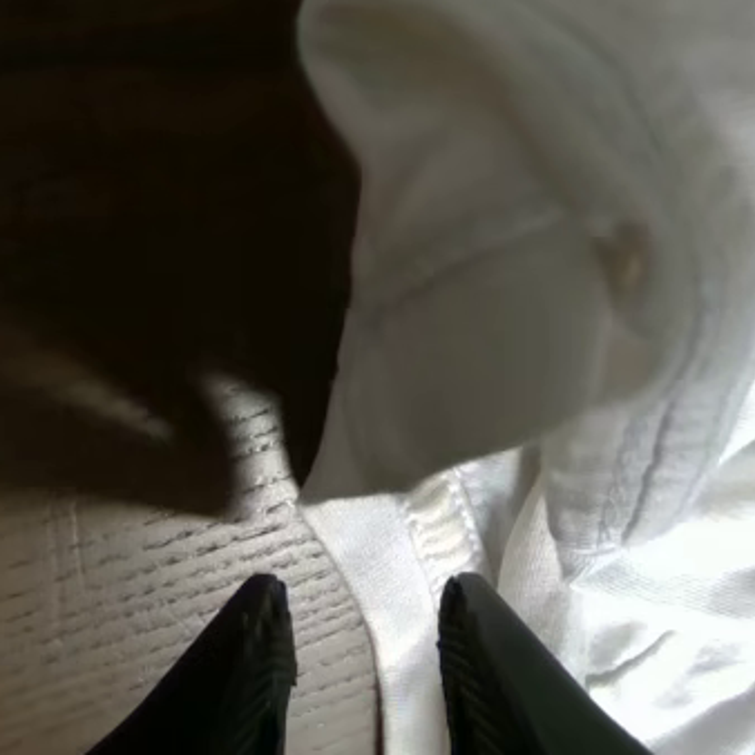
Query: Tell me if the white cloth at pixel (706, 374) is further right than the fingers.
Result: yes
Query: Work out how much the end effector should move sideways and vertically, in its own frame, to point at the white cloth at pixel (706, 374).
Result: 5.1 cm to the right, 2.3 cm up
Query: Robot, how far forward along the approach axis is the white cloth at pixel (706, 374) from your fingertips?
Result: roughly 2.4 cm
